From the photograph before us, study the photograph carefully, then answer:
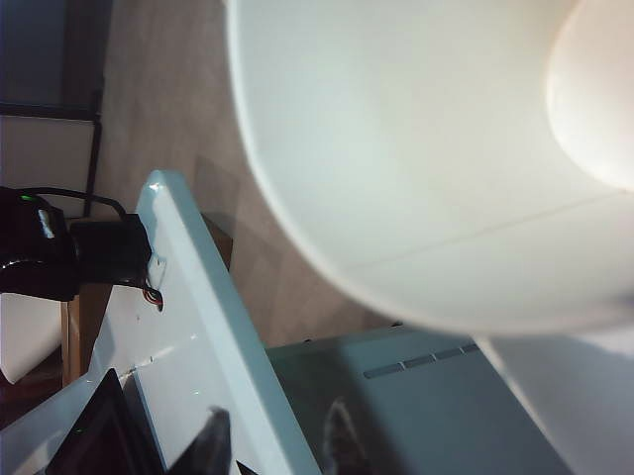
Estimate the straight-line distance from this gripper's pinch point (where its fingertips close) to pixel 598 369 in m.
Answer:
0.10

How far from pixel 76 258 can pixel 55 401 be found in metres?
0.42

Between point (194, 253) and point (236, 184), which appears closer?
point (194, 253)

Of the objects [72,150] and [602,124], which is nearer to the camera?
[602,124]

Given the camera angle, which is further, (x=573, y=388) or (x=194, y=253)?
(x=194, y=253)

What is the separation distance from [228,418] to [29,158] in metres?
3.31

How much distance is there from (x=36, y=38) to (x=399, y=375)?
3.11 metres

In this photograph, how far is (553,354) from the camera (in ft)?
0.48

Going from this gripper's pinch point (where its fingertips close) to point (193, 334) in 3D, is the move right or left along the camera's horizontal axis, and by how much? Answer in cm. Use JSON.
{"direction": "left", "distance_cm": 10.1}

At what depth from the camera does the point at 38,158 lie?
3.02 m

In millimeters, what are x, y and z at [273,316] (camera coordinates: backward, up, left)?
(-1632, -291, 177)

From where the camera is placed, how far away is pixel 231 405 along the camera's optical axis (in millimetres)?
339

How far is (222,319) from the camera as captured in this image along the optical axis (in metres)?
0.36

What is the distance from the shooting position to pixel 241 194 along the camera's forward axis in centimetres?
176.1

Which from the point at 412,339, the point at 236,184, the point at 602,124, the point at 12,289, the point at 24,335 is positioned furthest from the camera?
the point at 24,335

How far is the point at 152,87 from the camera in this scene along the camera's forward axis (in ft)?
7.80

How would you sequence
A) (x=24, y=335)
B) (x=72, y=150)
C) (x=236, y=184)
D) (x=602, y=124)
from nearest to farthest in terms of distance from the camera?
(x=602, y=124), (x=236, y=184), (x=24, y=335), (x=72, y=150)

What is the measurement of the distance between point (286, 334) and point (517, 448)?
1.09 m

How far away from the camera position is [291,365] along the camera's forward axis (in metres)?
0.48

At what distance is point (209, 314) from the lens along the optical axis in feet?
1.20

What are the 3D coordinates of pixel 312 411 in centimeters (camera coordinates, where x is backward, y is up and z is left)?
(-45.3, -17.6, 1.0)

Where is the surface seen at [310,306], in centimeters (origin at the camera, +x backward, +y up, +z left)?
(-146.6, -22.9, 4.0)

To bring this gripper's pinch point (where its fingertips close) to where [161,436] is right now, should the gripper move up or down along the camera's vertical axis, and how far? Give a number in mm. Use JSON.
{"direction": "down", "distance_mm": 164}

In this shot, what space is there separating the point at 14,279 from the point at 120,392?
172 mm

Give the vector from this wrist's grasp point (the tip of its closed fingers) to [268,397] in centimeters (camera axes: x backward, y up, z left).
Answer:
(-23.1, -8.0, 3.0)

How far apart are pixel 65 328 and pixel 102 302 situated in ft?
0.77

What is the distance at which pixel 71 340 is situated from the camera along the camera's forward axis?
168.5cm
